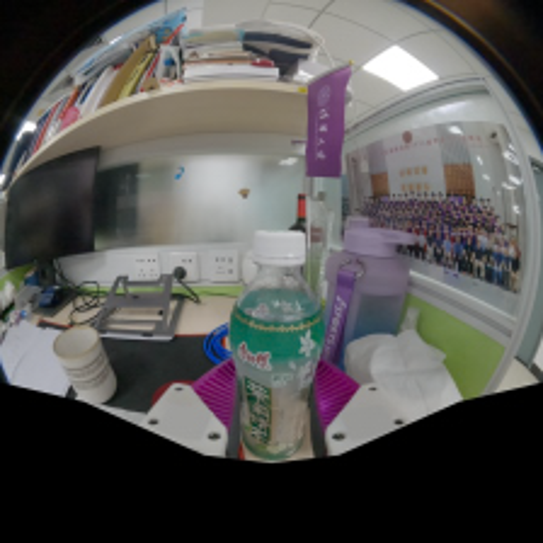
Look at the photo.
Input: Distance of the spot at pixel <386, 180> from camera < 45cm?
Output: Yes.
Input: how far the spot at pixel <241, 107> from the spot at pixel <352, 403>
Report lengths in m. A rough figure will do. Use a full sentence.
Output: The real-world distance between the spot at pixel <241, 107> and the spot at pixel <352, 403> is approximately 0.50m.
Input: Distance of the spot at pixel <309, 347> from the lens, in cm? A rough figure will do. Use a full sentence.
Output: Seen from the camera, the spot at pixel <309, 347> lies at a depth of 10cm.
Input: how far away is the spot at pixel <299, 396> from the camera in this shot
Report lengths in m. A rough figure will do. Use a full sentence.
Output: The spot at pixel <299, 396> appears at a camera distance of 0.11m.
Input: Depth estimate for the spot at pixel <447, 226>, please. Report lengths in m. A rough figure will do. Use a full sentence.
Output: From the viewpoint of this photo, the spot at pixel <447, 226> is 0.17m away.
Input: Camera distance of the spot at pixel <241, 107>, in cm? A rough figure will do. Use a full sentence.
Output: The depth of the spot at pixel <241, 107> is 35cm.
